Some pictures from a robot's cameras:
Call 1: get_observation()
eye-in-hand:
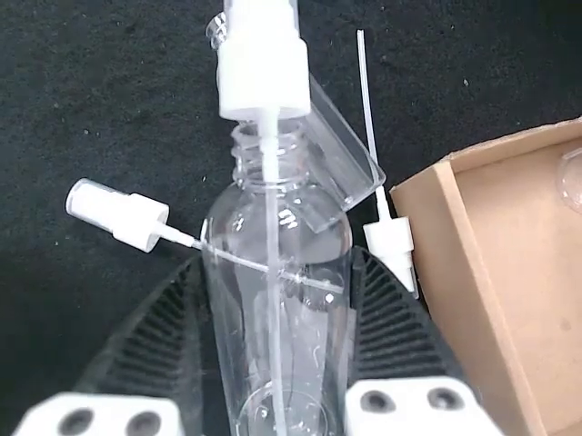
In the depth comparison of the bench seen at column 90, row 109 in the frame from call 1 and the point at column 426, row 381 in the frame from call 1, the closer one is the point at column 426, row 381 in the frame from call 1.
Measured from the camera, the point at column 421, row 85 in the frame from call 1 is 24.0 cm away.
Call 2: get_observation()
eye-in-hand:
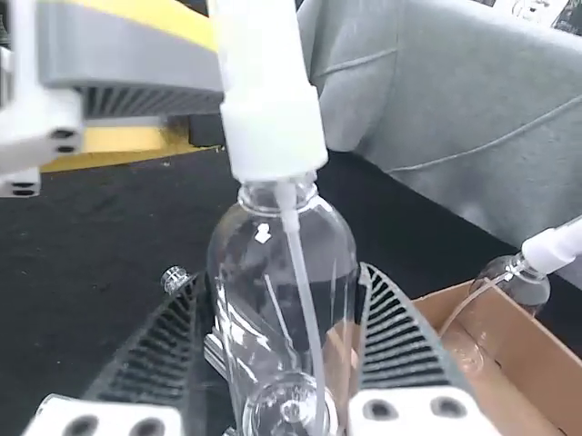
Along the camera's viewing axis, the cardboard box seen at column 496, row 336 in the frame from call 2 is 30.5 cm out.
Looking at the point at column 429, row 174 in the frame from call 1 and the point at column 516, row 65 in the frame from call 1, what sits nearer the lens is the point at column 429, row 174 in the frame from call 1.
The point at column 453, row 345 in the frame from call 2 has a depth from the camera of 30.6 cm.
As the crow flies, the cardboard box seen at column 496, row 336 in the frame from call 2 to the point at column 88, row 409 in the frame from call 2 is 30.3 cm.
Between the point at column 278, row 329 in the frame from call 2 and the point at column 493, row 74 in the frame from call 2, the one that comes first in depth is the point at column 278, row 329 in the frame from call 2.
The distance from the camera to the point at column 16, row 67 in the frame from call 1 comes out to 20.8 cm.
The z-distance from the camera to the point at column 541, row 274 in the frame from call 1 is 22.9 cm.
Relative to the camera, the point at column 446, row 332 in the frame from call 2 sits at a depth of 31.4 cm.
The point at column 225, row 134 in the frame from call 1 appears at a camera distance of 21.8 cm.
